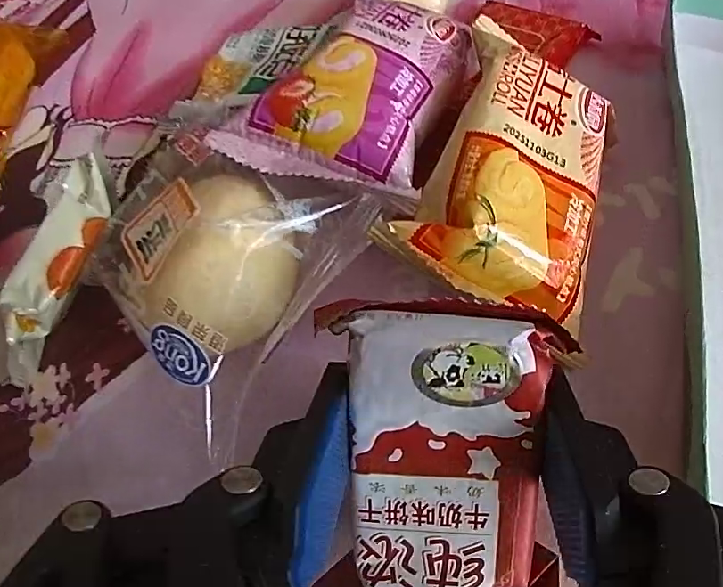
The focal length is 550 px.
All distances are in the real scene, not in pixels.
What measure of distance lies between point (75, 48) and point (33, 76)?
0.034m

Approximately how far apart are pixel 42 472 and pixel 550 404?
16.8 centimetres

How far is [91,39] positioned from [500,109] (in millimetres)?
273

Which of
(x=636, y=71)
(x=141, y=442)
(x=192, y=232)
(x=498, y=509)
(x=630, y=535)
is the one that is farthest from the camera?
(x=636, y=71)

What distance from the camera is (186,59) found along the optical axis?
26.0cm

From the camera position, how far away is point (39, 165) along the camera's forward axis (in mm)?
241

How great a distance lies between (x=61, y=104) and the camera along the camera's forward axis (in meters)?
0.255

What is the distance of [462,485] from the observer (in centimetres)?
10.2

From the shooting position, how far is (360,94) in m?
0.148

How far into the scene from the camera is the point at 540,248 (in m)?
0.135

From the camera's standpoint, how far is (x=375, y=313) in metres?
0.109

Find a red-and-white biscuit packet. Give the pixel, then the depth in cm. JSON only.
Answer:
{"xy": [442, 461], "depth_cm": 10.3}

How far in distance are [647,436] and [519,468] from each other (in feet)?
0.189

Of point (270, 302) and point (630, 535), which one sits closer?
point (630, 535)

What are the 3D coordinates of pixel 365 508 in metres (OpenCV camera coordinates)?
(0.000, 0.044, 0.106)

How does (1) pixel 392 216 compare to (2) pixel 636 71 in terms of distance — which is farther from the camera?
(2) pixel 636 71

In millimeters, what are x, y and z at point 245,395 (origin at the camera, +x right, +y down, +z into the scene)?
(-36, 32, 164)

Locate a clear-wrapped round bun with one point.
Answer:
(228, 270)

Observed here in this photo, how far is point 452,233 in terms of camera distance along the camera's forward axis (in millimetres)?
132
